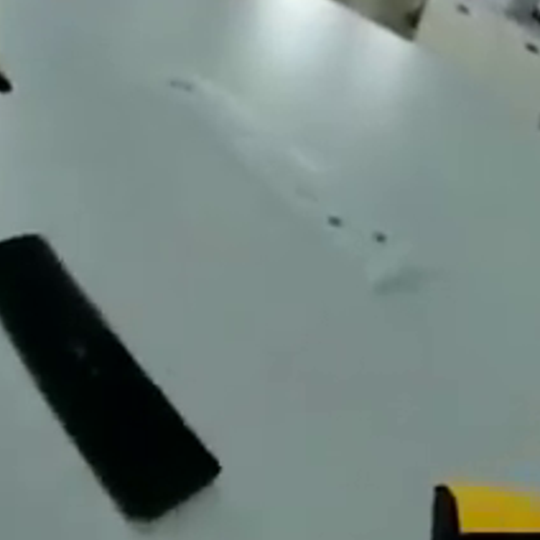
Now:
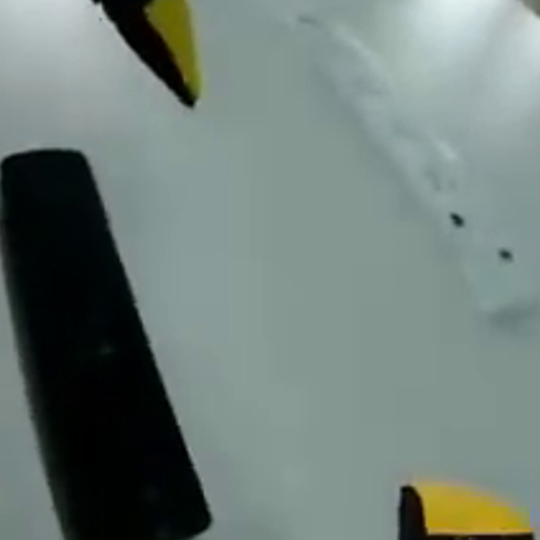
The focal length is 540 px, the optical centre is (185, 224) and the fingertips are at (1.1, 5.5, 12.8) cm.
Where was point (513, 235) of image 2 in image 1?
[386, 220]
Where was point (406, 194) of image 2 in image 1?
[284, 208]
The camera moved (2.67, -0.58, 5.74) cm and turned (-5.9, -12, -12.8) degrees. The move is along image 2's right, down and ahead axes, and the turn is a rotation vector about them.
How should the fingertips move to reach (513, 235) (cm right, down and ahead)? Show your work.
In image 1: (386, 220)
Lens distortion: too large to triangulate
Estimated depth ≈ 27.6 cm
Right of the camera ≈ 19.3 cm
Down from the camera ≈ 0.6 cm
From the fingertips = (right, down, depth) − fingertips = (19.3, 0.6, 27.6) − (1.1, 5.5, 12.8) = (18.2, -4.9, 14.8) cm
Would closing now pinch that exact spot? no
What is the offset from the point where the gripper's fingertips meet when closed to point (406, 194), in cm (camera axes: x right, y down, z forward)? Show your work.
In image 1: (284, 208)
Lens distortion: too large to triangulate
Estimated depth ≈ 27.2 cm
Right of the camera ≈ 11.8 cm
Down from the camera ≈ -1.6 cm
From the fingertips = (right, down, depth) − fingertips = (11.8, -1.6, 27.2) − (1.1, 5.5, 12.8) = (10.7, -7.1, 14.4) cm
Would closing now pinch that exact spot? no
